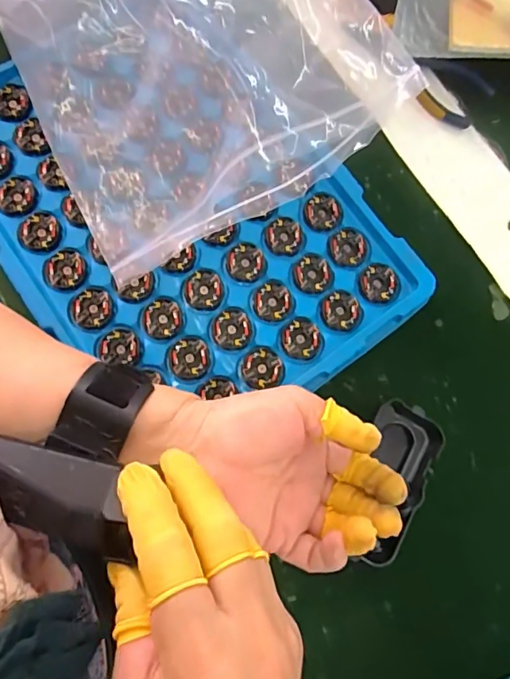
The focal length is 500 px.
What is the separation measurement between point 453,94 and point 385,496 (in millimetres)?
371

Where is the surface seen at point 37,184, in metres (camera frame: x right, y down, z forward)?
(-0.179, -0.129, 0.396)

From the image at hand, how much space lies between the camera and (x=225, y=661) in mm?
176

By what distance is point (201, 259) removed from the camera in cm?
39.7

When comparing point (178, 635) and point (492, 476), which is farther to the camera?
point (492, 476)

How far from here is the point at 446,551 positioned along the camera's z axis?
0.40 m

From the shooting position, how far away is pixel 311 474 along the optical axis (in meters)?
0.31

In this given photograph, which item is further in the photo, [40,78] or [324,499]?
[40,78]

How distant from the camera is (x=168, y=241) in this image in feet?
1.27

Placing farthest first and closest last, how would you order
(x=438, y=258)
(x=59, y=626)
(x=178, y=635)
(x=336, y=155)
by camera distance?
(x=438, y=258) > (x=336, y=155) > (x=59, y=626) > (x=178, y=635)

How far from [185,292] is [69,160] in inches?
5.75

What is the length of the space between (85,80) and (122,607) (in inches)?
15.52

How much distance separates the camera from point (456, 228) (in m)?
0.42

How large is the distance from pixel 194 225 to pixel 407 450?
0.787 ft

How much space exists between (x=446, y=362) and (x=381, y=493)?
16.1 centimetres

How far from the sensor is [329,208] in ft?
1.34

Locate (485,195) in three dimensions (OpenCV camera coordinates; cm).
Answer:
(20.7, -13.0, 43.3)

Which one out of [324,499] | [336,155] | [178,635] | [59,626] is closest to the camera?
[178,635]

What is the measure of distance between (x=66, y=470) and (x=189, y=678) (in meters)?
0.10

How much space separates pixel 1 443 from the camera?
0.774 feet

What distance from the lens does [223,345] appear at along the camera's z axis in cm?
39.0

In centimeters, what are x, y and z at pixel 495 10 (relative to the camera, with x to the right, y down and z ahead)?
(19.6, -26.9, 37.7)

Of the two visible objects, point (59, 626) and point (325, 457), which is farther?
point (325, 457)
